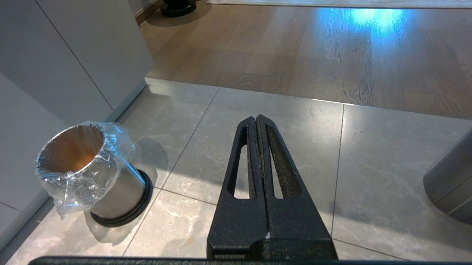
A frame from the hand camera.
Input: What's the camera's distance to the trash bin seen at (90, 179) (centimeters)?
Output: Its depth is about 60.8 cm.
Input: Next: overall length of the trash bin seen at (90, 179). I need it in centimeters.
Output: Roughly 35.4 cm.
